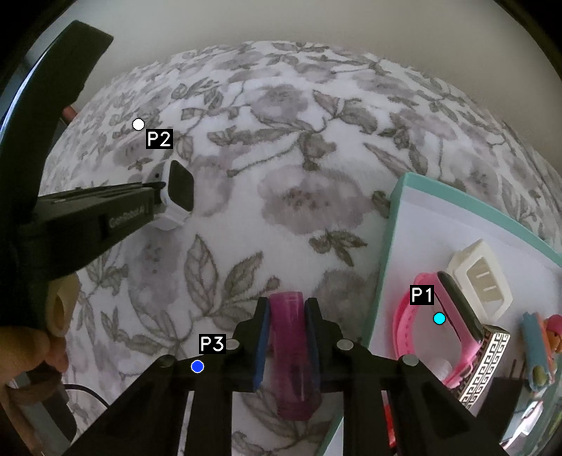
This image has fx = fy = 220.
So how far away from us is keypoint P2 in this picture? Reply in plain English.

Close to 20.6 cm.

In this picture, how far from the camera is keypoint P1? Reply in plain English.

It's 10.9 cm away.

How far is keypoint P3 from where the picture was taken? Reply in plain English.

It's about 6.3 cm away.

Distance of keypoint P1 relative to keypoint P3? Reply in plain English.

Just about 13.9 cm.

